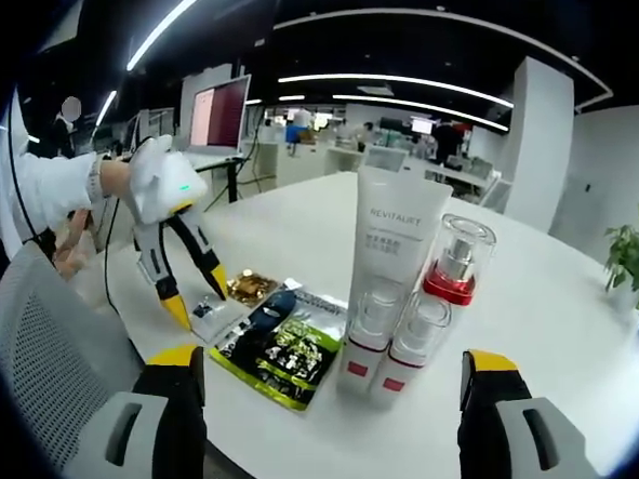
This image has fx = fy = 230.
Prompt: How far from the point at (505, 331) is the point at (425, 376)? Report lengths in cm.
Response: I get 17.1 centimetres.

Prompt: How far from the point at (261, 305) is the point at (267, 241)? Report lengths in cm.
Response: I get 18.0 centimetres.

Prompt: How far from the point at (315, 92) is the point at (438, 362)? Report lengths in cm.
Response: I get 561.8 centimetres.

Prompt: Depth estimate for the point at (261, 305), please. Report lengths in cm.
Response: The camera is 27.7 centimetres from the point at (261, 305).

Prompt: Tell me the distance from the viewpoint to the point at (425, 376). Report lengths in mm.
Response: That's 192 millimetres.

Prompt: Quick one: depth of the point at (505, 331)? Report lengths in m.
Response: I'd estimate 0.236 metres.

